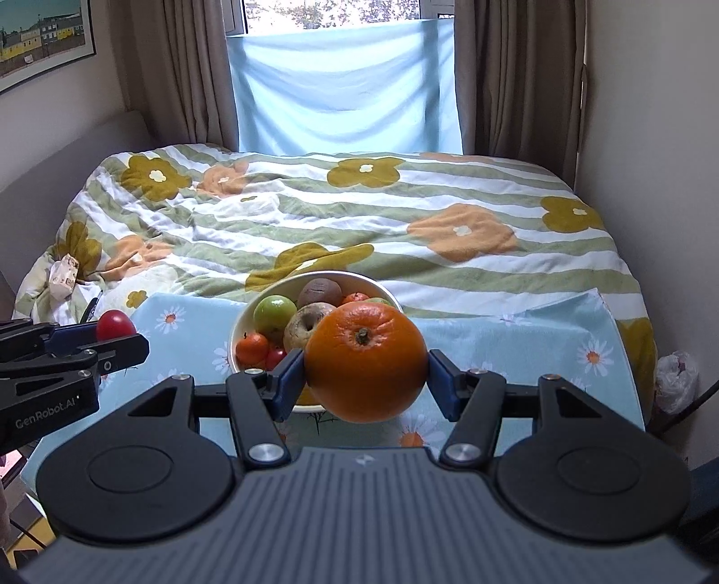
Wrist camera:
Suppose the green apple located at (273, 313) stays put and the red cherry tomato located at (113, 325) gets nudged toward it. Seen from the camera, does the red cherry tomato located at (113, 325) slide left or right? Answer: right
With x increasing to the right across the image, is the x-coordinate of the green apple less than that of the red cherry tomato located at (113, 325)? Answer: no
Is the claim 'the orange located at (365, 353) is nearer the camera than the small red fruit located at (250, 351)' true? Answer: yes
Does reaching the orange located at (365, 353) with the camera take a longer move than reaching the green apple? Answer: no
To line the small red fruit located at (250, 351) up vertically with the orange located at (365, 353) in the picture, must the small red fruit located at (250, 351) slide to the left? Answer: no
If things can only be pushed leftward in the camera's view, which of the small red fruit located at (250, 351) or the orange located at (365, 353) should be pushed to widen the gap between them? Answer: the small red fruit
